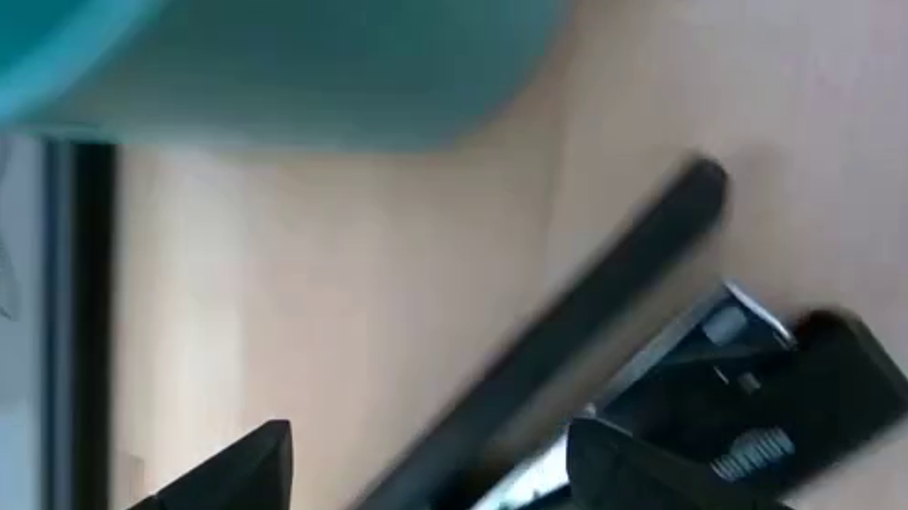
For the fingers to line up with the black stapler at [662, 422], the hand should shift 5 cm to the right.
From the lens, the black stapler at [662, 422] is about 12 cm away.
